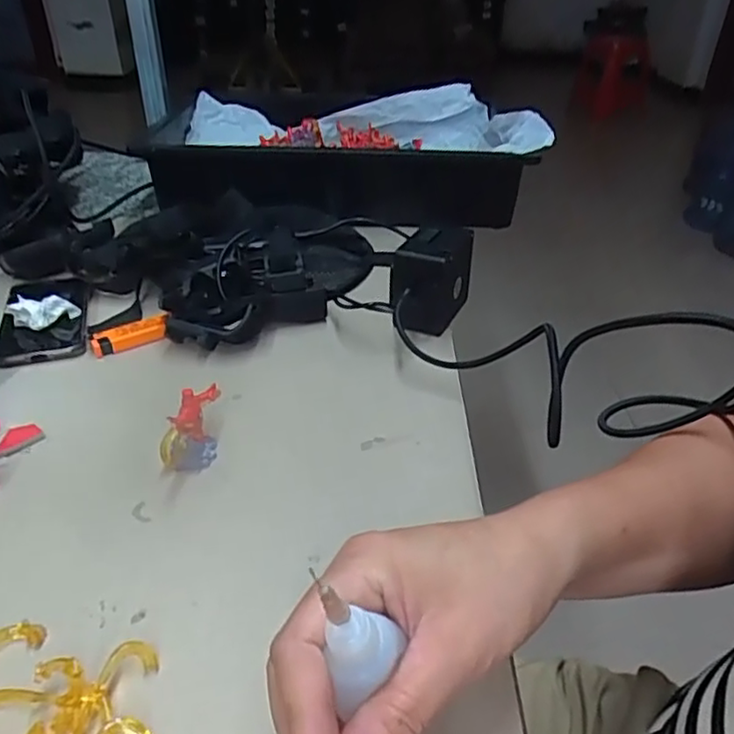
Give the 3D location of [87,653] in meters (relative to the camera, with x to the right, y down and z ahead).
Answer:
(-0.133, 0.136, 0.303)

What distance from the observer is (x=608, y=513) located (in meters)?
0.283

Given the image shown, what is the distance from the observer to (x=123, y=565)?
344 mm

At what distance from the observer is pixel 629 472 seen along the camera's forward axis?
1.060 feet

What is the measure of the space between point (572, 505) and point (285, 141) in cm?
76.9

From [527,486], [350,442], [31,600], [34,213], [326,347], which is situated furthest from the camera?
[527,486]

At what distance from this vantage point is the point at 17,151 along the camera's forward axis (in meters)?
0.664

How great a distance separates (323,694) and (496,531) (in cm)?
9.0

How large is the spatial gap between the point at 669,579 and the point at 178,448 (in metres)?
0.291

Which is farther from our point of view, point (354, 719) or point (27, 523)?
point (27, 523)

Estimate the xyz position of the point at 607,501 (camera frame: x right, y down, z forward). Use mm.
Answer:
(109, 61, 290)

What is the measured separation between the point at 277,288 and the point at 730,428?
345mm

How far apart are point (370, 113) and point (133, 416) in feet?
2.153

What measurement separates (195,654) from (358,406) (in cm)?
20.3

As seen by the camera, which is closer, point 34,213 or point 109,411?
point 109,411

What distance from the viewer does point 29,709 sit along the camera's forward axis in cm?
27.9

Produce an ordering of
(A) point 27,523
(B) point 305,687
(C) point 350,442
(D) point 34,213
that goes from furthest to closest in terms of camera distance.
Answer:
(D) point 34,213 → (C) point 350,442 → (A) point 27,523 → (B) point 305,687

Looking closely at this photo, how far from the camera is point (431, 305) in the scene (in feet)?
1.770

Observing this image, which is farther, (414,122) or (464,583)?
(414,122)

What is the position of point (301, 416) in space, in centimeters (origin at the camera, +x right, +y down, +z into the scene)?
(-4.6, 3.5, 45.0)

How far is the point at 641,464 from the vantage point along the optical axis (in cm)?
33.4

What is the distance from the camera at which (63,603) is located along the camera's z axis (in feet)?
1.063

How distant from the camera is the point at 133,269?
59.6 centimetres
